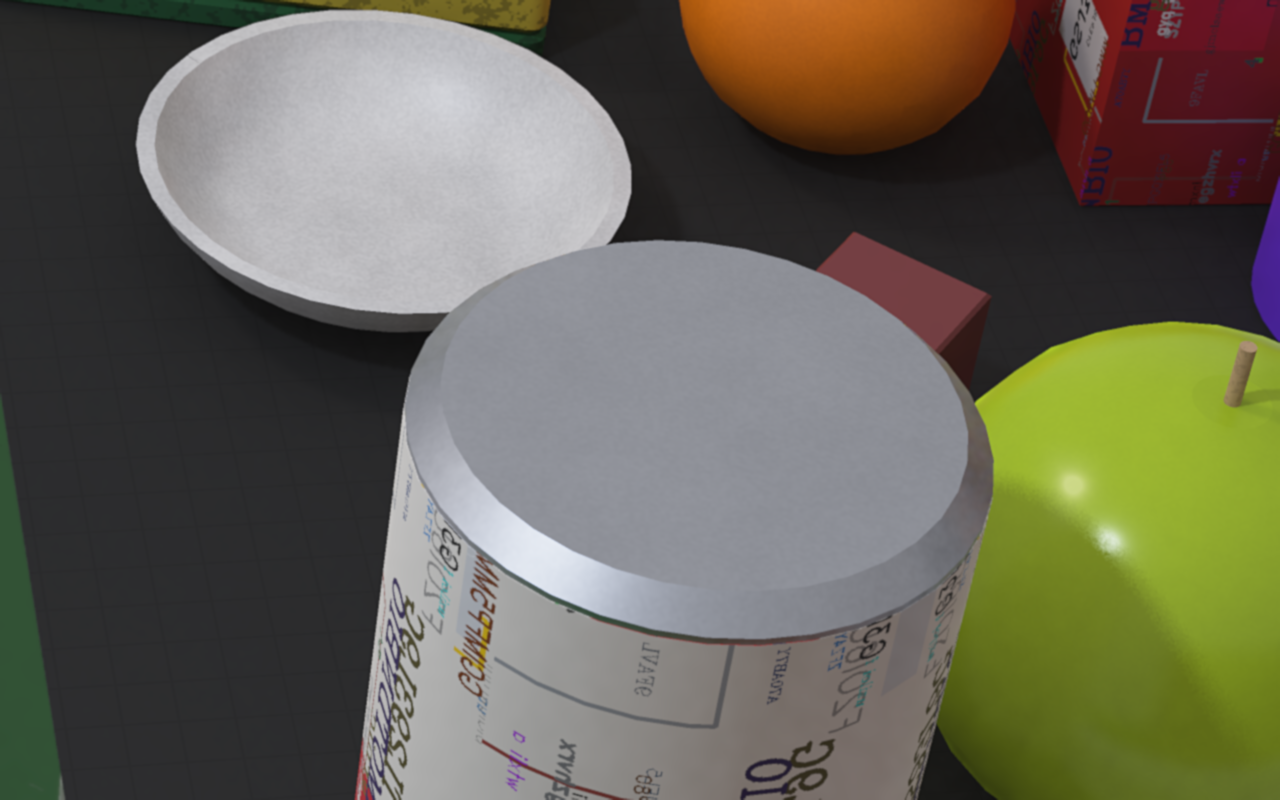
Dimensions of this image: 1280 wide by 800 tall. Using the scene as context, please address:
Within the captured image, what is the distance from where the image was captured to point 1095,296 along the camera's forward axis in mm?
714

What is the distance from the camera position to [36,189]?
2.290ft

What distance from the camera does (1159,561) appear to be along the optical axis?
563mm

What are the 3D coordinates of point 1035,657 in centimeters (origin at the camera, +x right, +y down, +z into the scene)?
(5.5, 3.6, 57.0)

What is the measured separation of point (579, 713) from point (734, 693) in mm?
19

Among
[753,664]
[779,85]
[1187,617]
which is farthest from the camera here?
[779,85]

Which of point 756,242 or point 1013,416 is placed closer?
point 1013,416

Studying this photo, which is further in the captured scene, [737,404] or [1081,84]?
[1081,84]

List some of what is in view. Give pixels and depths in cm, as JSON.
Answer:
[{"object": "bowl", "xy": [378, 163], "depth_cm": 71.0}]

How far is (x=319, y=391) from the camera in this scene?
66.8cm

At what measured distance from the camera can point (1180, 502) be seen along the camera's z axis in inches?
22.26

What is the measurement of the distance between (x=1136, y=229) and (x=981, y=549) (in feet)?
0.550

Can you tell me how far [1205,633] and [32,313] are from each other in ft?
0.705

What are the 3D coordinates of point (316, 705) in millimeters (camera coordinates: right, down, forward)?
(-49, 46, 613)

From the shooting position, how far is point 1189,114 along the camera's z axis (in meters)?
0.723

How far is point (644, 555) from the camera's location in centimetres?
48.4

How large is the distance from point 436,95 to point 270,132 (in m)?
0.031

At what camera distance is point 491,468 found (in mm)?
492
